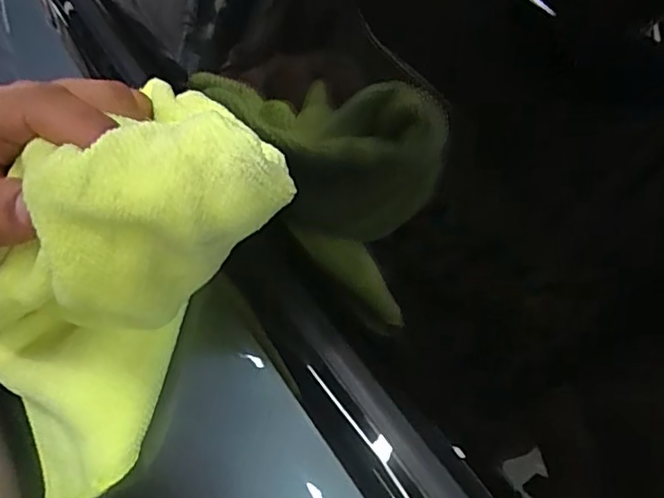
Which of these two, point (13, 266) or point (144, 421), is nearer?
point (13, 266)

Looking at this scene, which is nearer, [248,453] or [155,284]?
[155,284]

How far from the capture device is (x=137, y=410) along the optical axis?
24.0 centimetres

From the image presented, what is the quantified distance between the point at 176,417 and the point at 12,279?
0.296ft

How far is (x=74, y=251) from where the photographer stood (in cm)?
16.6

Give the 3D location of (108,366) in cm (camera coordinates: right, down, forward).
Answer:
(-9.7, 5.1, 24.0)

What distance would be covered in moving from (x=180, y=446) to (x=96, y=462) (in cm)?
3.8

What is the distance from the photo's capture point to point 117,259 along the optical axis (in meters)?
0.17

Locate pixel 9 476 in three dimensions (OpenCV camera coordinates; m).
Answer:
(-0.181, 0.128, 0.311)

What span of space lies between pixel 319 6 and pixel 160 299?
3.089ft

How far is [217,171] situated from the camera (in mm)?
155

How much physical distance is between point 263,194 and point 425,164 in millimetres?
72

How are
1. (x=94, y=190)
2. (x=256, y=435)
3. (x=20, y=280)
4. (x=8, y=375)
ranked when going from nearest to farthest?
(x=94, y=190) → (x=20, y=280) → (x=256, y=435) → (x=8, y=375)

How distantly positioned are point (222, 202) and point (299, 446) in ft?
0.37

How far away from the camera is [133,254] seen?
170mm

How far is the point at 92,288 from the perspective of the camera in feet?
0.56

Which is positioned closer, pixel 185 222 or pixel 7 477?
pixel 185 222

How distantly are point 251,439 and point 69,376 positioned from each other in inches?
3.41

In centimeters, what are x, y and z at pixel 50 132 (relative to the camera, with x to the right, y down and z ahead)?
(-9.7, -4.0, 19.4)

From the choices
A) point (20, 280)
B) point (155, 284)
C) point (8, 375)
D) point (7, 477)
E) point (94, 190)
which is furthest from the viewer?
point (7, 477)

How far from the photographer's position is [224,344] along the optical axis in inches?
9.72

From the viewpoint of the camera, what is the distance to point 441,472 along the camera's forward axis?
19.5 centimetres

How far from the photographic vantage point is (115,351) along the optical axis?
240 millimetres
